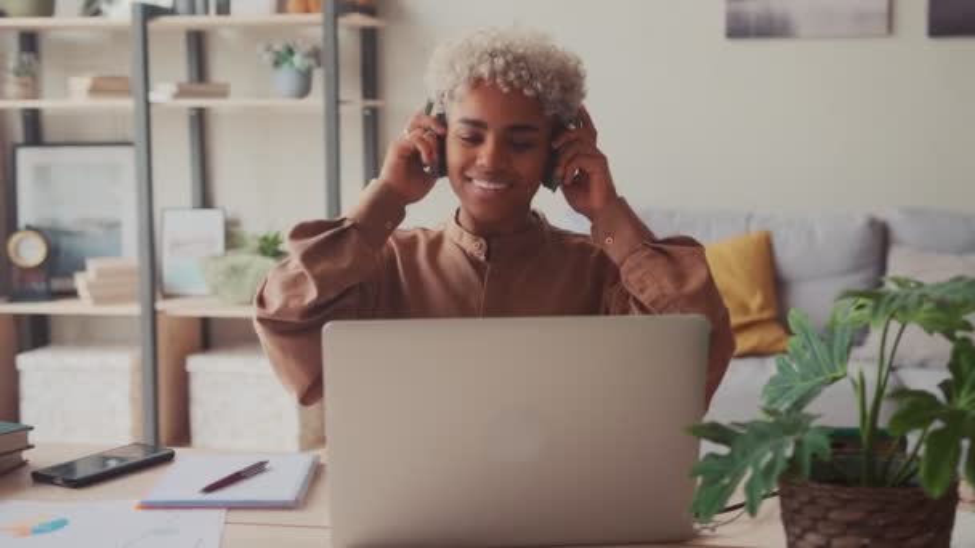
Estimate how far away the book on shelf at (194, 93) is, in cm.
364.8
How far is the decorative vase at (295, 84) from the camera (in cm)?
366.8
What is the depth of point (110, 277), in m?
3.777
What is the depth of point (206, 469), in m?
1.414
